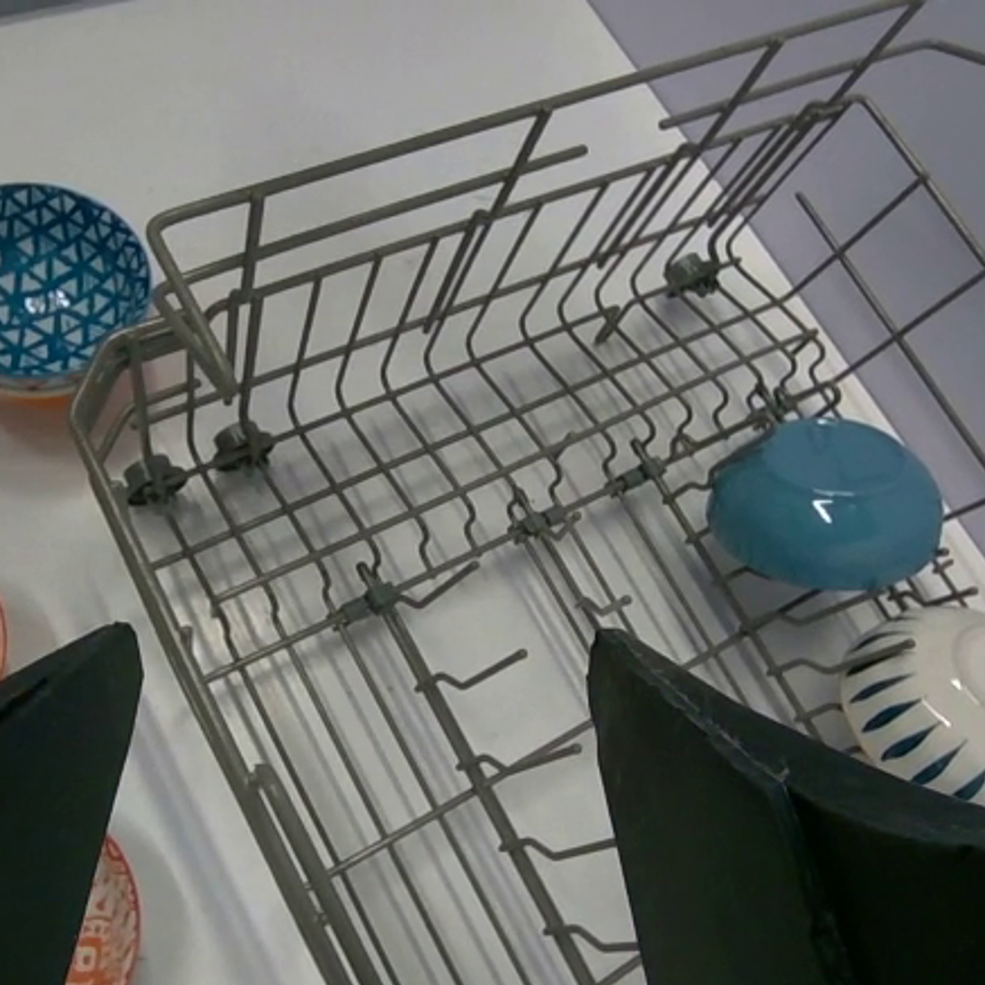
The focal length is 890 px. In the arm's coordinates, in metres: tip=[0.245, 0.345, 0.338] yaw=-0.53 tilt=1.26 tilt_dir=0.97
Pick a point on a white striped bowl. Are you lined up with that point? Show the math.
White striped bowl: pixel (968, 711)
Spot straight below the gripper: (279, 760)
Error right in the picture ≈ 0.319 m
Error up in the picture ≈ 0.037 m
Picture right, in the arm's axes = (cos(yaw), sin(yaw)) = (cos(-0.53), sin(-0.53)) = (0.863, -0.506)
Picture up, in the arm's axes = (-sin(yaw), cos(yaw)) = (0.506, 0.863)
Move = error right × picture right + error up × picture up = 0.319 × (0.863, -0.506) + 0.037 × (0.506, 0.863) = (0.294, -0.129) m
New position = tip + move = (0.245, 0.345) + (0.294, -0.129) = (0.539, 0.216) m
Distance to move = √(0.294² + (-0.129)²) = 0.321 m
Lined up (within 0.02 m)? 0.321 ≥ 0.02, so no
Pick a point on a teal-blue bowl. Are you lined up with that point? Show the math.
Teal-blue bowl: pixel (823, 501)
Spot straight below the gripper: (279, 760)
Error right in the picture ≈ 0.265 m
Error up in the picture ≈ 0.139 m
Picture right, in the arm's axes = (cos(yaw), sin(yaw)) = (cos(-0.53), sin(-0.53)) = (0.863, -0.506)
Picture up, in the arm's axes = (-sin(yaw), cos(yaw)) = (0.506, 0.863)
Move = error right × picture right + error up × picture up = 0.265 × (0.863, -0.506) + 0.139 × (0.506, 0.863) = (0.299, -0.014) m
New position = tip + move = (0.245, 0.345) + (0.299, -0.014) = (0.544, 0.331) m
Distance to move = √(0.299² + (-0.014)²) = 0.299 m
Lined up (within 0.02 m)? 0.299 ≥ 0.02, so no
